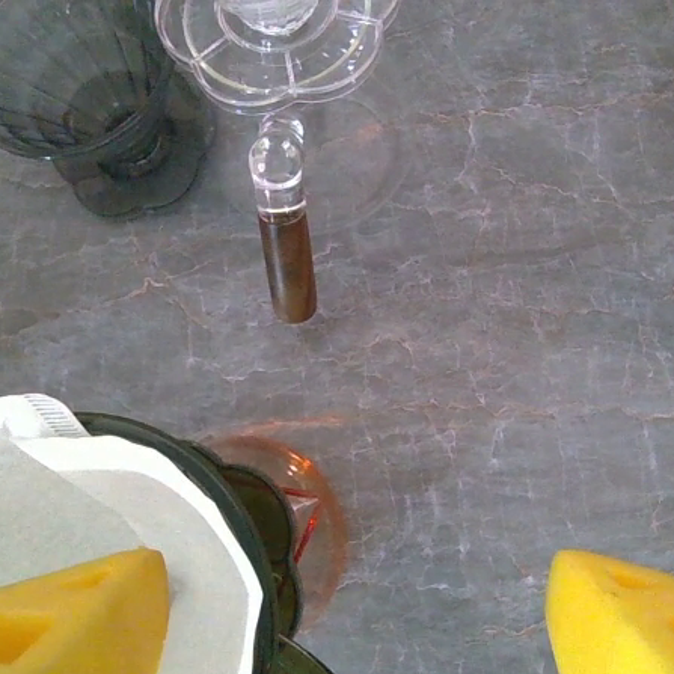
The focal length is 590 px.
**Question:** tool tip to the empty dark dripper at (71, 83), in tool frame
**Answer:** Left by 156 mm, then up by 67 mm, then forward by 283 mm

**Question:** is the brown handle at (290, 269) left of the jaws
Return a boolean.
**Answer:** True

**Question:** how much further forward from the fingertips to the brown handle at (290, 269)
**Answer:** Around 184 mm

